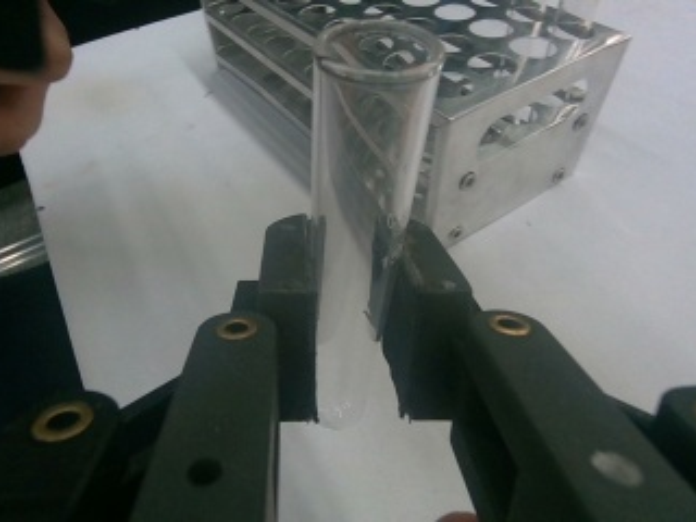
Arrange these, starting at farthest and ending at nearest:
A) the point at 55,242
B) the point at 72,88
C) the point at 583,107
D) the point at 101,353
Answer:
1. the point at 72,88
2. the point at 55,242
3. the point at 583,107
4. the point at 101,353

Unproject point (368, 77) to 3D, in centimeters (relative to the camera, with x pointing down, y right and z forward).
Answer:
(-2.4, 0.3, 6.1)

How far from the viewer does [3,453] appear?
0.049m

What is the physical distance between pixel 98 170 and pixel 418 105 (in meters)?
0.273

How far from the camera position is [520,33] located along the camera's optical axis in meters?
0.210

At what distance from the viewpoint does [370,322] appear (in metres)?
0.087

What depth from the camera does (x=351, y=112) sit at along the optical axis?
64mm

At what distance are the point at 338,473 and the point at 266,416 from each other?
0.121 meters

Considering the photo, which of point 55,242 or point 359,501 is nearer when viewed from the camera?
point 359,501

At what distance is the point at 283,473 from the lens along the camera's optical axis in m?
0.163

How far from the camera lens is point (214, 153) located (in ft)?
0.937

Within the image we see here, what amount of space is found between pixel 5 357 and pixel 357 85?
0.281 metres

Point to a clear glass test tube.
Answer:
(366, 218)

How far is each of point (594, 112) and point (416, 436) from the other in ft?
0.557

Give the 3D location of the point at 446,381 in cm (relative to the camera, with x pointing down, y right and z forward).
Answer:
(2.1, 1.7, 8.2)

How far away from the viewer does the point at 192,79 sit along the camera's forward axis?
346mm

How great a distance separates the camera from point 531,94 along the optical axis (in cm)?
18.9
